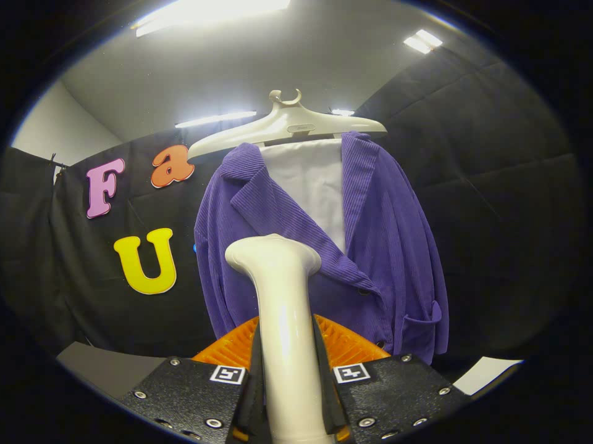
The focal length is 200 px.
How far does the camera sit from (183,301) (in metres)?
0.705

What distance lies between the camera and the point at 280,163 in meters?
0.291

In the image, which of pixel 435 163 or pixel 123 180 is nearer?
pixel 435 163

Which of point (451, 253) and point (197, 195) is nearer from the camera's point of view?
point (451, 253)

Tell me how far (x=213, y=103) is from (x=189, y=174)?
2253 mm

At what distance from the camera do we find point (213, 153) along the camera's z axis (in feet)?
1.005

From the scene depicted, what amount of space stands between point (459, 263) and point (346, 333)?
70.6cm

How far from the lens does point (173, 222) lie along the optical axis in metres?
0.773

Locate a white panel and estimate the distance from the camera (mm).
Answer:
(313, 184), 296 mm

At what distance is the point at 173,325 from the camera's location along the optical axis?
0.654 m

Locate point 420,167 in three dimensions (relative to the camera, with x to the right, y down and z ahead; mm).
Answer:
(503, -257, 680)

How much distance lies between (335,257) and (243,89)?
2902 millimetres

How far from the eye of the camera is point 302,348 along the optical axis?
3.61 inches

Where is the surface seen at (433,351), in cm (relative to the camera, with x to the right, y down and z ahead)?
(28.7, 29.6, 25.1)

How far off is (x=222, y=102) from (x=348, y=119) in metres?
2.809

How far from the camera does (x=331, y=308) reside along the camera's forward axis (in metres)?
0.253

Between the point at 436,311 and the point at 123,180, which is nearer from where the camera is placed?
the point at 436,311

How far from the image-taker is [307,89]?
238.8 centimetres
